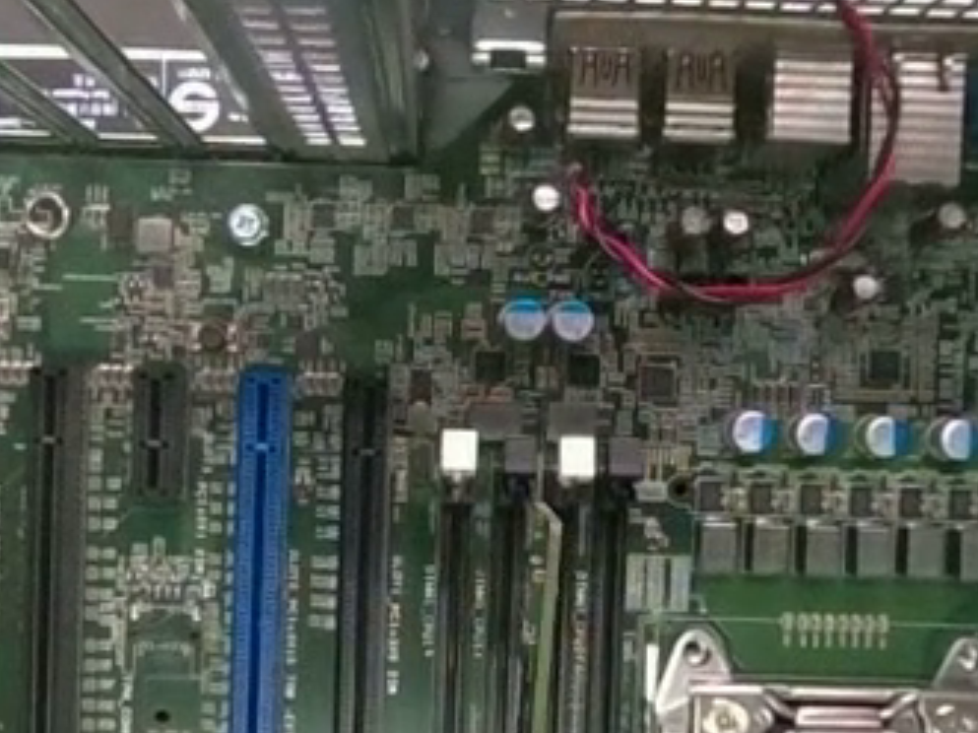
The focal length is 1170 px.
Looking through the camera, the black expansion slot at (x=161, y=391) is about 22.4 cm away.
